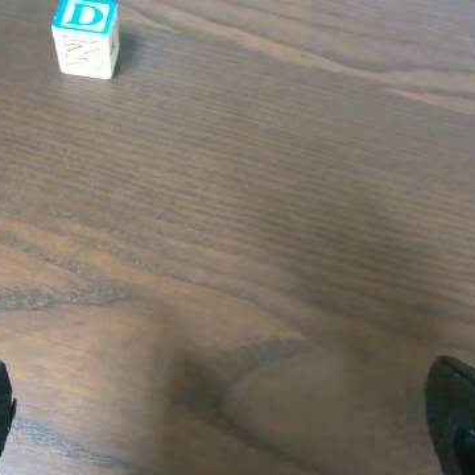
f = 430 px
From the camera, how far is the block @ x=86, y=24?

The block @ x=86, y=24 lies at roughly 8.8 inches from the camera.

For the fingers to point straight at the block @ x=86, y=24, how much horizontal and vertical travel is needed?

The gripper is lined up with the block @ x=86, y=24 once it moves 2.7 inches left and 3.1 inches up.

